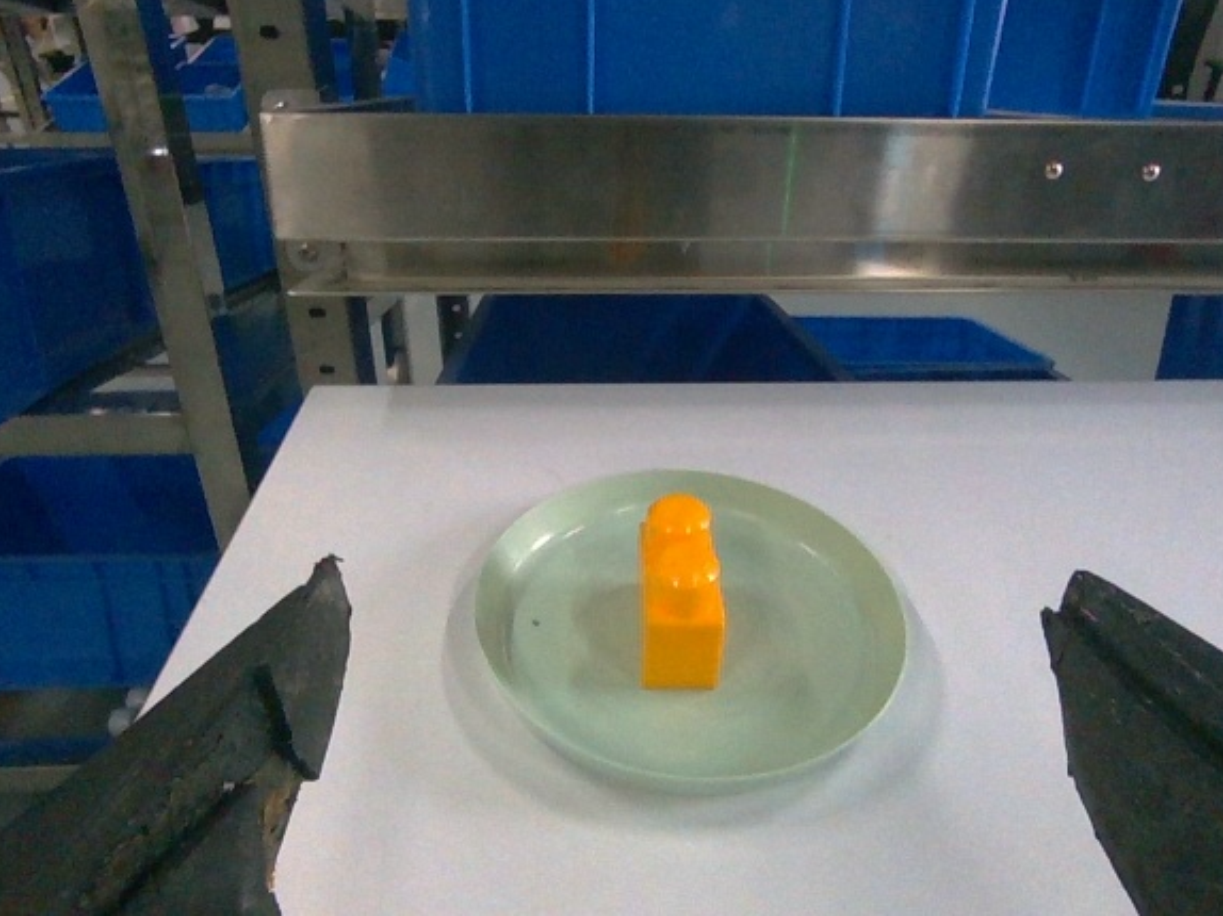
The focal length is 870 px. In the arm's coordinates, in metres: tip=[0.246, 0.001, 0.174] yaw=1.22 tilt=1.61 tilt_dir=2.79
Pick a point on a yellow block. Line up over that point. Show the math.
Yellow block: pixel (680, 569)
Spot straight below the gripper: below the image
Error right in the image ~ 0.017 m
Error up in the image ~ 0.182 m
Image right, in the arm's axes = (cos(yaw), sin(yaw)) = (cos(1.22), sin(1.22)) = (0.344, 0.939)
Image up, in the arm's axes = (-sin(yaw), cos(yaw)) = (-0.939, 0.344)
Move = error right * image right + error up * image up = 0.017 * (0.344, 0.939) + 0.182 * (-0.939, 0.344) = (-0.165, 0.079) m
Goal = tip + move = (0.246, 0.001) + (-0.165, 0.079) = (0.081, 0.080) m
Distance to move = sqrt((-0.165)**2 + 0.079**2) = 0.183 m
Lined up already (within 0.02 m)? 0.183 >= 0.02, so no
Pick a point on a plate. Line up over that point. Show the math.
Plate: pixel (814, 659)
Spot straight below the gripper: below the image
Error right in the image ~ 0.075 m
Error up in the image ~ 0.190 m
Image right, in the arm's axes = (cos(yaw), sin(yaw)) = (cos(1.22), sin(1.22)) = (0.344, 0.939)
Image up, in the arm's axes = (-sin(yaw), cos(yaw)) = (-0.939, 0.344)
Move = error right * image right + error up * image up = 0.075 * (0.344, 0.939) + 0.190 * (-0.939, 0.344) = (-0.153, 0.136) m
Goal = tip + move = (0.246, 0.001) + (-0.153, 0.136) = (0.093, 0.137) m
Distance to move = sqrt((-0.153)**2 + 0.136**2) = 0.205 m
Lined up already (within 0.02 m)? 0.205 >= 0.02, so no
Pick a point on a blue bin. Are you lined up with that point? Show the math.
Blue bin: pixel (563, 1)
Spot straight below the gripper: below the image
Error right in the image ~ -0.032 m
Error up in the image ~ 0.419 m
Image right, in the arm's axes = (cos(yaw), sin(yaw)) = (cos(1.22), sin(1.22)) = (0.344, 0.939)
Image up, in the arm's axes = (-sin(yaw), cos(yaw)) = (-0.939, 0.344)
Move = error right * image right + error up * image up = -0.032 * (0.344, 0.939) + 0.419 * (-0.939, 0.344) = (-0.404, 0.114) m
Goal = tip + move = (0.246, 0.001) + (-0.404, 0.114) = (-0.158, 0.115) m
Distance to move = sqrt((-0.404)**2 + 0.114**2) = 0.420 m
Lined up (within 0.02 m)? 0.420 >= 0.02, so no
